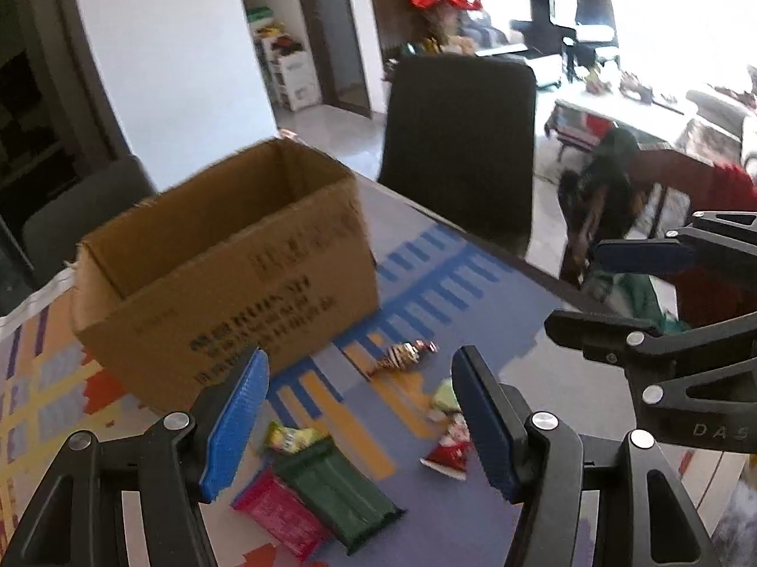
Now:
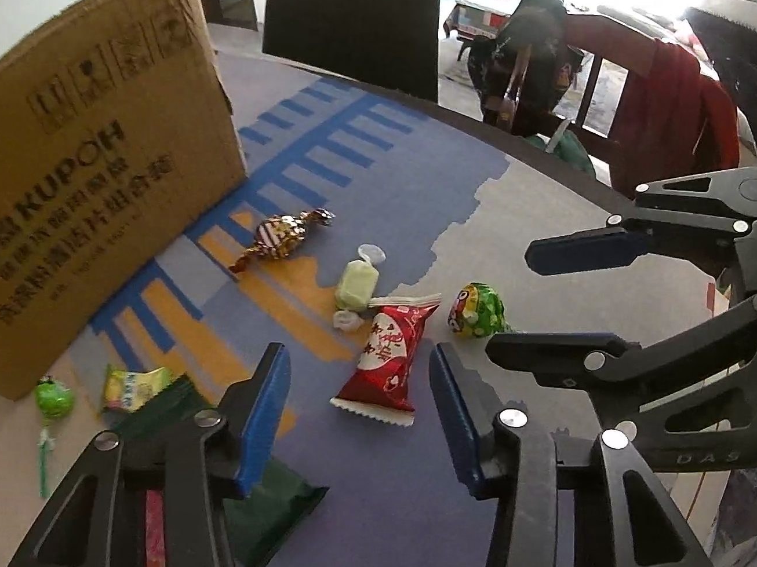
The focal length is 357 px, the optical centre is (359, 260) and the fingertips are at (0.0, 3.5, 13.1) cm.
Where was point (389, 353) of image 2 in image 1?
[459, 438]
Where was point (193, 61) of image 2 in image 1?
[356, 241]
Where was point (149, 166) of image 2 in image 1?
[321, 302]
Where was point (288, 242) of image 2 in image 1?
[408, 364]
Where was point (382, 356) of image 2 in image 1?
[454, 439]
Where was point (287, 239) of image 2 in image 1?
[407, 362]
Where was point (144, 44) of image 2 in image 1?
[328, 232]
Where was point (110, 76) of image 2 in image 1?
[306, 251]
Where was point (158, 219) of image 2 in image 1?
[319, 333]
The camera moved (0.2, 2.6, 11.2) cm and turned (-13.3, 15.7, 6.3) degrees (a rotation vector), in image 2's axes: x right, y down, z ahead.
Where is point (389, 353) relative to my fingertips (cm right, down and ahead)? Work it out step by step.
Match in image 1: (459, 438)
Lens distortion: too large to triangulate
Depth ≈ 14.4 cm
Right of the camera = (x − centre x) × depth / focal length = (389 − 359) × 14.4 / 357 = 1.2 cm
Down from the camera = (y − centre y) × depth / focal length = (353 − 260) × 14.4 / 357 = 3.8 cm
Offset = (right, down, depth) − fingertips = (1.2, 3.8, 14.4) − (0.0, 3.5, 13.1) = (1.2, 0.3, 1.3) cm
Between the fingers? maybe
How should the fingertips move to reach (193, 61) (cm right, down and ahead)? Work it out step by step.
Match in image 1: (356, 241)
Lens distortion: too large to triangulate
Depth ≈ 14.2 cm
Right of the camera ≈ -8.2 cm
Down from the camera ≈ -9.8 cm
Offset = (right, down, depth) − fingertips = (-8.2, -9.8, 14.2) − (0.0, 3.5, 13.1) = (-8.2, -13.3, 1.1) cm
Between the fingers? no
